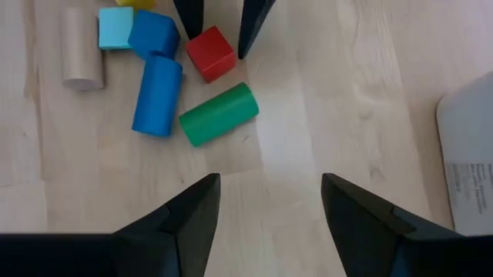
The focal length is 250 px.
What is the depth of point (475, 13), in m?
0.240
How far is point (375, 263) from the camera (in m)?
0.068
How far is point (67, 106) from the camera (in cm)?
22.0
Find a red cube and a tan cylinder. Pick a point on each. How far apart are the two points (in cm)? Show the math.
Red cube: pixel (211, 53), depth ≈ 20.6 cm
Tan cylinder: pixel (81, 52), depth ≈ 20.0 cm
Offset across the image ≈ 10.5 cm
Depth offset = 20.6 - 20.0 = 0.6 cm
Straight-line distance = √(offset across the image² + depth offset²) = √(10.5² + 0.6²) = 10.5 cm
